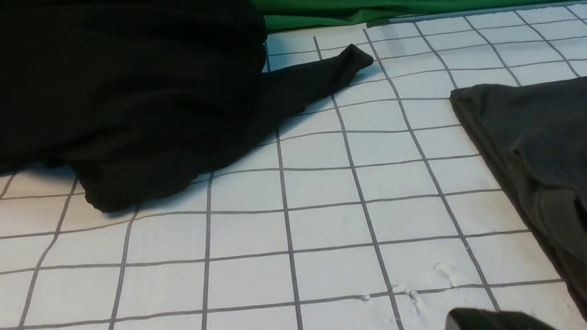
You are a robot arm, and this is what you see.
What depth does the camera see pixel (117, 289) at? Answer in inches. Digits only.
13.0
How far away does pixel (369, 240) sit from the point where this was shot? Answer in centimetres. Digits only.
35.2
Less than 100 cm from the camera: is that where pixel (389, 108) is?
yes
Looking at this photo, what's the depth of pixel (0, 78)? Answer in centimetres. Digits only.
39.3
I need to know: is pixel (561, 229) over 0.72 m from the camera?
no
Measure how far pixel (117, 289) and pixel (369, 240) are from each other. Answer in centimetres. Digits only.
14.2
